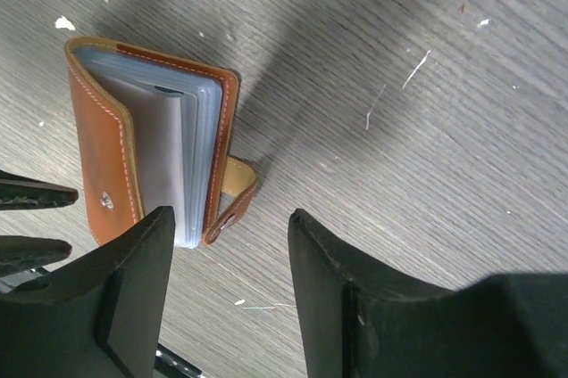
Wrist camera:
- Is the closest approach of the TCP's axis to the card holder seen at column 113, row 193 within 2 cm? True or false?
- False
